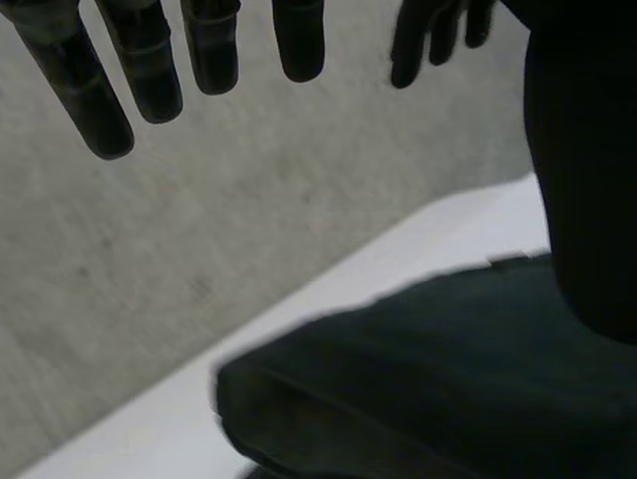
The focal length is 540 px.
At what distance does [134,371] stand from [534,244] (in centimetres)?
44.2

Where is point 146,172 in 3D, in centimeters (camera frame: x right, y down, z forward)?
(-20.1, -7.8, 62.6)

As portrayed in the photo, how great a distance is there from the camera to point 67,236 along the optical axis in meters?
0.57

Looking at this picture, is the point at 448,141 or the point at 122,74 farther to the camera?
the point at 448,141

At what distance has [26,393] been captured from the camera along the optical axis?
1.737 feet

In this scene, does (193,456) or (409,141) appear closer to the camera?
(193,456)

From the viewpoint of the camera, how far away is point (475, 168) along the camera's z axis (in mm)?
978

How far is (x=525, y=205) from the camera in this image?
631mm

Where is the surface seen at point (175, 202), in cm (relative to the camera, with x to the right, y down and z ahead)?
(-17.2, -4.4, 64.2)

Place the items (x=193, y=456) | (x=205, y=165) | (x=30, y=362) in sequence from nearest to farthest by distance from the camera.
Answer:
(x=193, y=456) < (x=30, y=362) < (x=205, y=165)

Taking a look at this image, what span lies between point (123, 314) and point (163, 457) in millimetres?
227

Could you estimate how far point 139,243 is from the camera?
613 mm

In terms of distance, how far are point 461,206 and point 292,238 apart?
246 mm

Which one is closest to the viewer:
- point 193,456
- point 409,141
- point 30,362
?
point 193,456

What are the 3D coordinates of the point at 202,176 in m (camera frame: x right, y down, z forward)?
(-0.144, -0.078, 0.667)

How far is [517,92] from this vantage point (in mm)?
1078

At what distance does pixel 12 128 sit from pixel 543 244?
21.07 inches

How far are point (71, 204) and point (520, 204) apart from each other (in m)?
0.51

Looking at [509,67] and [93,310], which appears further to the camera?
[509,67]

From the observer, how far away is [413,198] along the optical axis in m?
0.88

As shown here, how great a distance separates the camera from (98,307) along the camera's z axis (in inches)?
22.82

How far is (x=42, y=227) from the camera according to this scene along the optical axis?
0.56 m

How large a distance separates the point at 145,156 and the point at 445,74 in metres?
0.57
